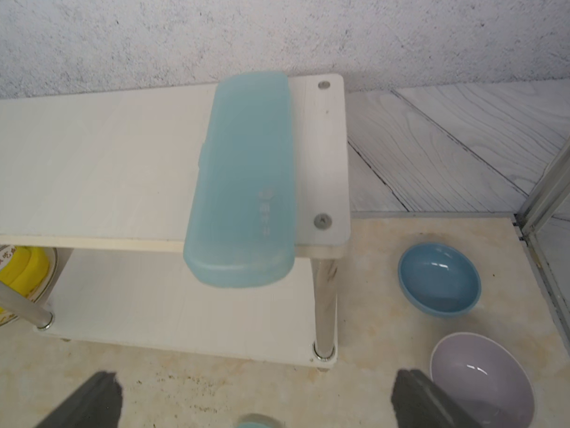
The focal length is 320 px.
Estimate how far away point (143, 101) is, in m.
0.35
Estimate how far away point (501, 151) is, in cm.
51.4
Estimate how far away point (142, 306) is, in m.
0.52
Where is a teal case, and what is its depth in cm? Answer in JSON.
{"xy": [242, 226], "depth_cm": 21.0}
